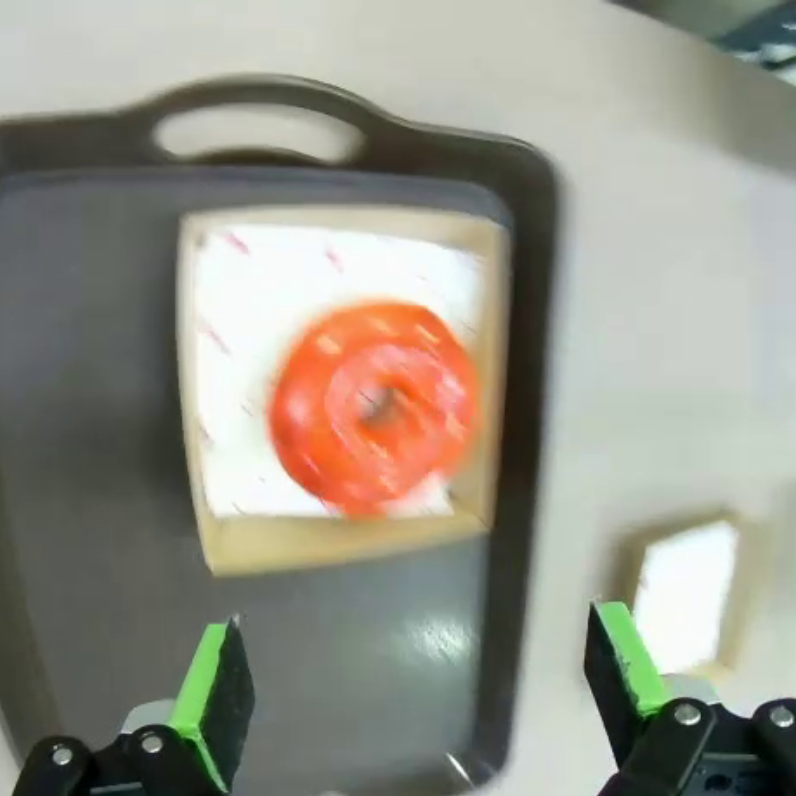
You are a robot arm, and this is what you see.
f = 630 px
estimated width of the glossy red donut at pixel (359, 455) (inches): 4
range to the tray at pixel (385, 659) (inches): 13
